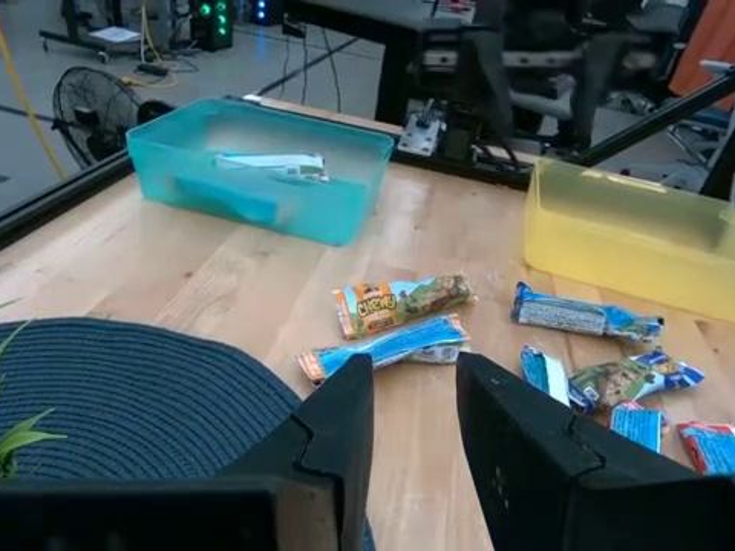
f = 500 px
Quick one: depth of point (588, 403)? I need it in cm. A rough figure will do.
Point (588, 403) sits about 35 centimeters away.
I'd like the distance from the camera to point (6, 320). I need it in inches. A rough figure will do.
Approximately 14 inches.
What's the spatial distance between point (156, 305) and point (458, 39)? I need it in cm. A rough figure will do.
About 31 centimeters, straight-line.
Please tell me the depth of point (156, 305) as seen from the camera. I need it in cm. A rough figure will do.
Around 39 centimeters.
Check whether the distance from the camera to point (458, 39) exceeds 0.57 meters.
nope
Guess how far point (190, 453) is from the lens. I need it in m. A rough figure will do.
Estimated at 0.29 meters.
